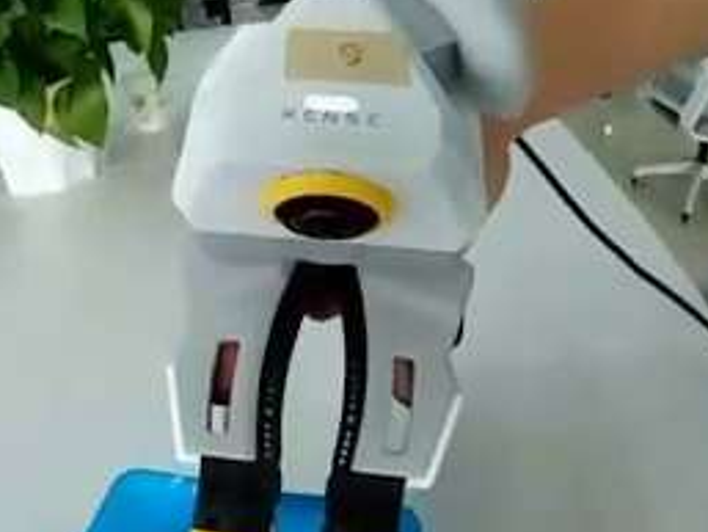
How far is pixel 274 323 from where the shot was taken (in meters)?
0.165

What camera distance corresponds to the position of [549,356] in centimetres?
34.2

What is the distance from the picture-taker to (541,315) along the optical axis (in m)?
0.377

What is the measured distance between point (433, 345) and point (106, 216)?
0.463 meters

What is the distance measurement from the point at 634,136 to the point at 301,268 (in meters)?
3.179

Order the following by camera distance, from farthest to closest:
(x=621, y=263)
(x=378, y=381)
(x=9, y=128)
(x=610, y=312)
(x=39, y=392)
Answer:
(x=9, y=128) > (x=621, y=263) > (x=610, y=312) > (x=39, y=392) > (x=378, y=381)

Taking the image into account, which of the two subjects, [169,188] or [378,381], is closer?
[378,381]

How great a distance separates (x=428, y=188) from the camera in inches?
4.63

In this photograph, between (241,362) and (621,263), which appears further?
(621,263)

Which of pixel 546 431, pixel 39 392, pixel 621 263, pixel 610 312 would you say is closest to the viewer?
pixel 546 431

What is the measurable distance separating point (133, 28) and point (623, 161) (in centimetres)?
256.4

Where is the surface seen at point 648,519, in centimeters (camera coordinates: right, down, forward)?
(14.7, 11.8, 23.6)

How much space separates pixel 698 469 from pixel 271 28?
29.2 centimetres

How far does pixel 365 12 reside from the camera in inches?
4.66

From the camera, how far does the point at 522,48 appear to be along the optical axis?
12.2 cm

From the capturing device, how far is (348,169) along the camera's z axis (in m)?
0.112

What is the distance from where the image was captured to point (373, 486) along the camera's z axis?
152mm

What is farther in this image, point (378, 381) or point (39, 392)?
point (39, 392)

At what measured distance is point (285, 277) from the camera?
0.548ft

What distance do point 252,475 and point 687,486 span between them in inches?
9.12

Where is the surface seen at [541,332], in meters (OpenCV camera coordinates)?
(0.122, 0.041, 0.362)

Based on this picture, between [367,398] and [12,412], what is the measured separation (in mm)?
266

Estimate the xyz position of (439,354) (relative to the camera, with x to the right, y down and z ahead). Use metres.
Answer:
(0.025, 0.025, 0.164)
